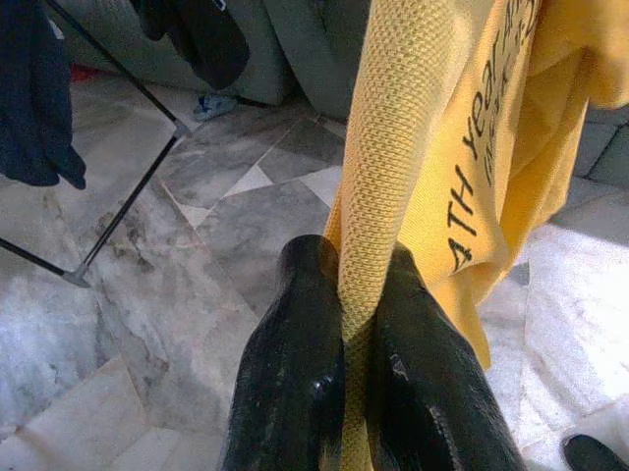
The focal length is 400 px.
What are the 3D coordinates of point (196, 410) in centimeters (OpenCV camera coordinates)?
(-25.3, 36.6, 82.8)

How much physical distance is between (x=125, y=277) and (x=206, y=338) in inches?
12.30

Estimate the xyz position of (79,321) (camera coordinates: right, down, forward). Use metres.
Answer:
(-0.601, 0.217, 0.999)

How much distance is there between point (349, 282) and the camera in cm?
6.7

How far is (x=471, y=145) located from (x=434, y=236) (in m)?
0.046

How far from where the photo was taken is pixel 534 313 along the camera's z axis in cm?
78.5

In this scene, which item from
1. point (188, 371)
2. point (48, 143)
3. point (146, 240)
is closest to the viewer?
point (48, 143)

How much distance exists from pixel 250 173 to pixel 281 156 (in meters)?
0.101

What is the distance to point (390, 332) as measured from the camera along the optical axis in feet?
0.202

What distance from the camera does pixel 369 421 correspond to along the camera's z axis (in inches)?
2.78

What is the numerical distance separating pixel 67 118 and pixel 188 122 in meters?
0.769

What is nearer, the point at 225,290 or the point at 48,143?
the point at 48,143

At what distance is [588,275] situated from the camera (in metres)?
0.803

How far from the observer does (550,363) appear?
73.2 cm

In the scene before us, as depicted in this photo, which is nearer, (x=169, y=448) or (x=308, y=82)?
(x=169, y=448)

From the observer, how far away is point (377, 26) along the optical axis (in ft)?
0.204

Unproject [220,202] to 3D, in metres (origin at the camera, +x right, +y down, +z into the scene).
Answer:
(-0.267, -0.091, 1.099)

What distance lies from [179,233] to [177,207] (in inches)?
3.57

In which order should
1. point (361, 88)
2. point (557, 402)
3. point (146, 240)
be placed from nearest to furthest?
1. point (361, 88)
2. point (557, 402)
3. point (146, 240)

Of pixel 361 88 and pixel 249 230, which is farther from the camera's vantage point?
pixel 249 230

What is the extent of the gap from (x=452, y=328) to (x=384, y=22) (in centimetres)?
4.9

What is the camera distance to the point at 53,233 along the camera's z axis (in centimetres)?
119.7

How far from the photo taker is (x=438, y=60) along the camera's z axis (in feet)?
0.203
